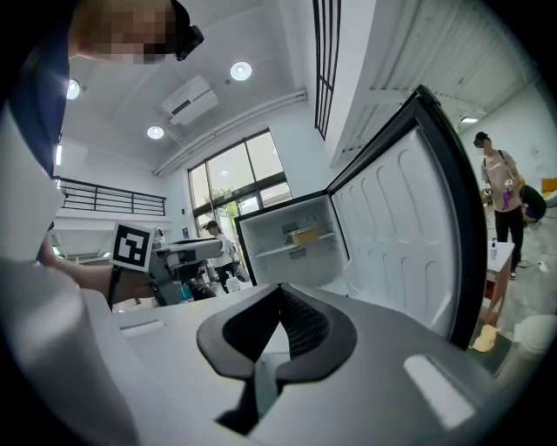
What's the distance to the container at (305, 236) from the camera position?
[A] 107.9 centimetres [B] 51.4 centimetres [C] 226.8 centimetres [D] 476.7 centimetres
B
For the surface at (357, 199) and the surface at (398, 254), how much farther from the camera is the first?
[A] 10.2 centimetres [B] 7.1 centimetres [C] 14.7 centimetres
A
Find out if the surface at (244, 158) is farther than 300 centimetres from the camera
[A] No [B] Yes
B
